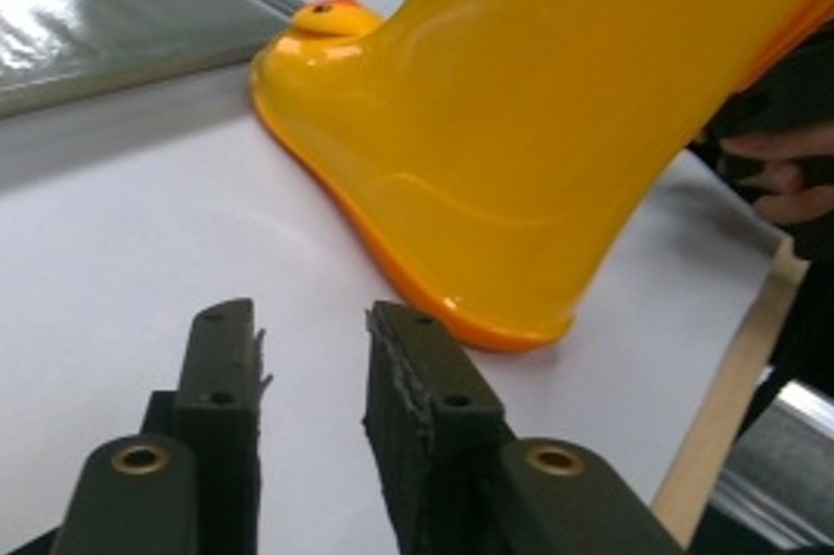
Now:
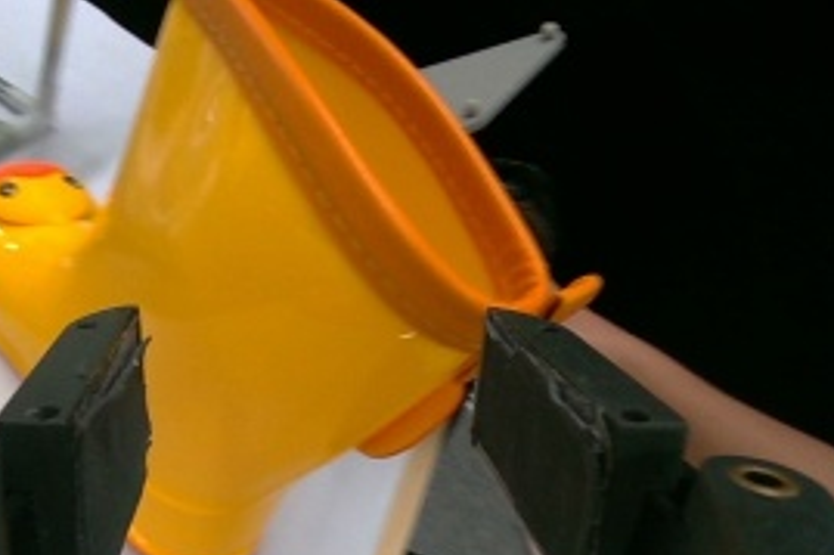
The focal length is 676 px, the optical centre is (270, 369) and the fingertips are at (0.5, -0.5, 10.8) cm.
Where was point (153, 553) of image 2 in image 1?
[466, 315]
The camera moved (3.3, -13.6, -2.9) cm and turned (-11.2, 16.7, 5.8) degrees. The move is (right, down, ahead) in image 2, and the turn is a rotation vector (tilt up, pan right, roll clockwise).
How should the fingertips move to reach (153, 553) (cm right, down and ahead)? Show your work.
Same point in image 1: (466, 315)
Lens distortion: small
Without the rotation = (466, 315) rotated by (11.2, -16.7, -5.8) degrees = (254, 172)
Shift in y = 172 - 553 = -381 px
Pixels from centre = 172 - 369 = -197 px
Depth = (focal length * move down - pixels from centre * move ahead) / shift = (676 * (-13.6) - (-197) * (-2.9)) / (-381) = (-9193.6 - 571.3) / (-381) = -9764.9 / (-381) = 25.6 cm
Right of the camera = (x - centre x) * depth / focal length = (153 - 270) * 25.6 / 676 = -4.4 cm
Down from the camera = (y - centre y) * depth / focal length = (553 - 369) * 25.6 / 676 = 7.0 cm
From the fingertips = (right, down, depth) - fingertips = (-4.4, 7.0, 25.6) - (0.5, -0.5, 10.8) = (-4.9, 7.5, 14.8) cm
Would the fingertips close on that exact spot? no
